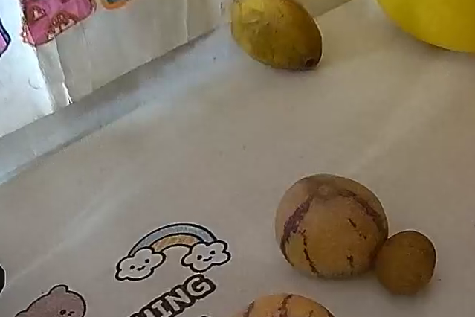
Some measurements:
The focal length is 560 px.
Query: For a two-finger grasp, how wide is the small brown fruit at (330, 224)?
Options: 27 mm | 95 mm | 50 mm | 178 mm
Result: 50 mm
